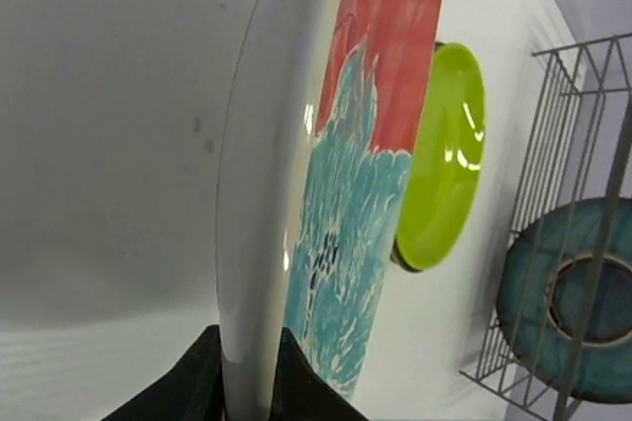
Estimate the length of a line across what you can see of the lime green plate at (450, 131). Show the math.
Real size ≈ 15.0 cm
Edges: (424, 269), (469, 50)
Apparent size = sqrt((469 - 424)^2 + (269 - 50)^2) = 224 px
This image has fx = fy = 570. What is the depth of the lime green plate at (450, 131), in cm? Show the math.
Distance = focal length * real size / apparent size = 570 * 15.0 / 224 = 38.2 cm
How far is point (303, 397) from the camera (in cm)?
9.4
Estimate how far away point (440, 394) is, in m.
0.599
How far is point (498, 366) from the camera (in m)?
0.774
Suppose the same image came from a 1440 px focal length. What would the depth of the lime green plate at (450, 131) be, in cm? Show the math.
Distance = focal length * real size / apparent size = 1440 * 15.0 / 224 = 96.4 cm
